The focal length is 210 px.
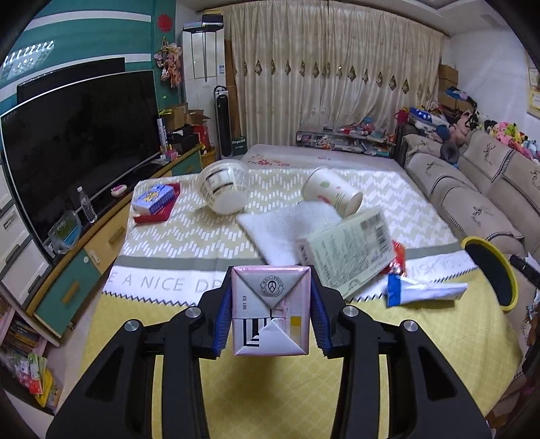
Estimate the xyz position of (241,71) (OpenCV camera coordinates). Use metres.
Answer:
(-0.351, -2.030, 2.233)

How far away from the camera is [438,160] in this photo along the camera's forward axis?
1.393 metres

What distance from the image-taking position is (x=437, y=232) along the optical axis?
299mm

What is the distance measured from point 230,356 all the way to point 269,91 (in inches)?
114.12

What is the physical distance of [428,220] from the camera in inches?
12.84

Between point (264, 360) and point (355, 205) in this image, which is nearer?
point (264, 360)

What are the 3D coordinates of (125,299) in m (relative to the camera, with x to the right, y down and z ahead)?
(-0.182, 0.098, 0.205)

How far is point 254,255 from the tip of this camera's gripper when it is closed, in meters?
0.144

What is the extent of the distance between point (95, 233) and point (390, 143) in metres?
3.092

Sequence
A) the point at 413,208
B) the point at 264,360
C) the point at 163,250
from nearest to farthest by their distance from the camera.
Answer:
the point at 264,360 → the point at 163,250 → the point at 413,208

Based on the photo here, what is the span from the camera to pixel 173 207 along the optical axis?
36.7 cm

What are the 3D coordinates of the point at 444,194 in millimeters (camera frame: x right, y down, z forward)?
(1325, -216, 1123)

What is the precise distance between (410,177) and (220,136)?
2.159 meters

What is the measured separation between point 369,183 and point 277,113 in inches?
100.37

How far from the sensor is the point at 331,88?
2.252 metres

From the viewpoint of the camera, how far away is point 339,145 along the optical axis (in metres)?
2.319

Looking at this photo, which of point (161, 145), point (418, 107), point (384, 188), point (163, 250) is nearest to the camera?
point (163, 250)

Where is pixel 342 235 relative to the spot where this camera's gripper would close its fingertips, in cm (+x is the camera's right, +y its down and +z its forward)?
(7.7, -2.2, 7.4)

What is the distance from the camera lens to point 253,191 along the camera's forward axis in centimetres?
40.4

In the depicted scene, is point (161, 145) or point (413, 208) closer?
point (413, 208)

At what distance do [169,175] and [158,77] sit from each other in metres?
1.194

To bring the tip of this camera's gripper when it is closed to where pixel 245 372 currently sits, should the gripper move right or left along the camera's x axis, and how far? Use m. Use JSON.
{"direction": "left", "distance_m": 0.021}

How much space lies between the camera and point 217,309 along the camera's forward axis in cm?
7.6

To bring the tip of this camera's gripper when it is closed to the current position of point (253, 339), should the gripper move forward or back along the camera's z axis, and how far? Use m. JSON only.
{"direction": "back", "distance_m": 0.045}

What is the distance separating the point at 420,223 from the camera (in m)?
0.322

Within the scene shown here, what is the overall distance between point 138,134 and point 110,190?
56.9 centimetres

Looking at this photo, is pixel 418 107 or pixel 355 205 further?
pixel 418 107
